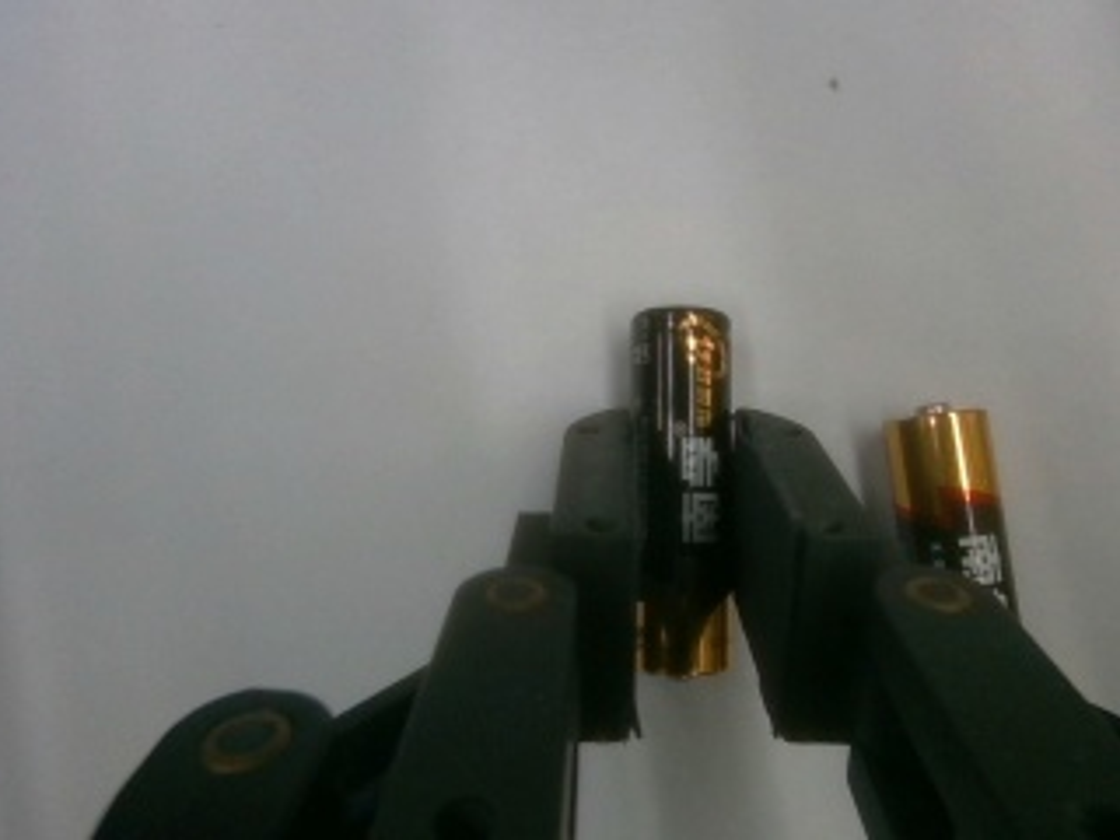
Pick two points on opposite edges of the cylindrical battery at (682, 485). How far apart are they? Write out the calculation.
Actual size ≈ 4.2 cm
Edge pixels: (682, 309), (682, 677)
Size in pixels = 677 - 309 = 368 px
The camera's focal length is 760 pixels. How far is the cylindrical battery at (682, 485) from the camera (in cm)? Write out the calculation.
Distance = focal length · actual size / size in pixels = 760 · 4.2 / 368 = 8.7 cm
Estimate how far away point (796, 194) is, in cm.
11.7
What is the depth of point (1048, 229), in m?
0.118
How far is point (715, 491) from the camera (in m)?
0.088
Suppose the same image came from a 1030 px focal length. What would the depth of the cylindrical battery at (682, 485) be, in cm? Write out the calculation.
Distance = focal length · actual size / size in pixels = 1030 · 4.2 / 368 = 11.8 cm
